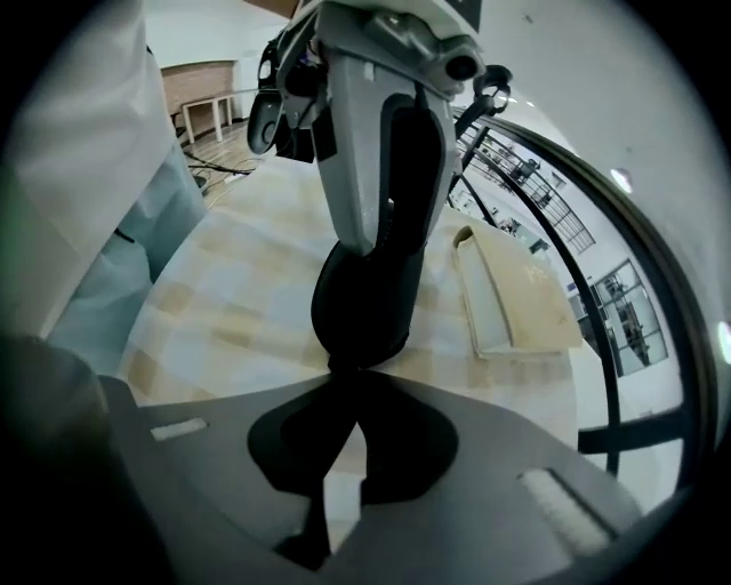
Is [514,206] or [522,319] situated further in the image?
[514,206]

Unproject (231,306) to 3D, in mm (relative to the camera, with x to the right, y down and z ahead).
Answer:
(-108, 16, 120)

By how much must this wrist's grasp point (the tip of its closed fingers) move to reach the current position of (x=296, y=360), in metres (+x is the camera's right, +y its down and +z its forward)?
(-0.042, 0.000, 0.008)

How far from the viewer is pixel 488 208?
69.1 cm

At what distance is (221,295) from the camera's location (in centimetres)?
12.1

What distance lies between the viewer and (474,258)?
17.9cm

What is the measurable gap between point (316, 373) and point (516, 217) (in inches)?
200.25

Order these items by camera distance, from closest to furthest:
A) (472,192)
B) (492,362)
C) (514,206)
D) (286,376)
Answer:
(286,376) → (492,362) → (472,192) → (514,206)

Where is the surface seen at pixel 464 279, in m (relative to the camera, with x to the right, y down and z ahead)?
(0.122, -0.009, 0.192)

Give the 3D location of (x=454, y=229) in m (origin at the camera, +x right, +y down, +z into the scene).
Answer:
(0.145, -0.093, 0.251)

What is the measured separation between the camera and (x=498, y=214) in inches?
121.99

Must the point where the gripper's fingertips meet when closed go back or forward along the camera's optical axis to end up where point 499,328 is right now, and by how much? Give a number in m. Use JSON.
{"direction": "forward", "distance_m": 0.023}

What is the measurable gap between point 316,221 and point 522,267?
0.867ft

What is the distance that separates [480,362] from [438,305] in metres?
0.07

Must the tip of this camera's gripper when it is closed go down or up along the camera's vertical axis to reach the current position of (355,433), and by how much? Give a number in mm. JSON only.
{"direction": "down", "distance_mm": 61}

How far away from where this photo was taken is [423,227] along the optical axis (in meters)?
0.11

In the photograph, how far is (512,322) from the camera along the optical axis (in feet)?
0.40

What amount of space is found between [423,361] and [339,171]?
145 mm

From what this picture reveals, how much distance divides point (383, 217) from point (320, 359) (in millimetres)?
104

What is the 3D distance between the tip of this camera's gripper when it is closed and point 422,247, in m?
0.10

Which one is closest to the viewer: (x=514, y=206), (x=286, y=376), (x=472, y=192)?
(x=286, y=376)

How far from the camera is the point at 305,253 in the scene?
6.39 inches

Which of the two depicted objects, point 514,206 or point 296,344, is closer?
point 296,344

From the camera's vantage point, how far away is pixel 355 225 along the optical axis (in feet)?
0.25

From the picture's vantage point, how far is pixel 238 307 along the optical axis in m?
0.12

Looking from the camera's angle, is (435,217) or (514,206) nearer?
(435,217)

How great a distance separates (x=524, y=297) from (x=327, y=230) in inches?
9.01
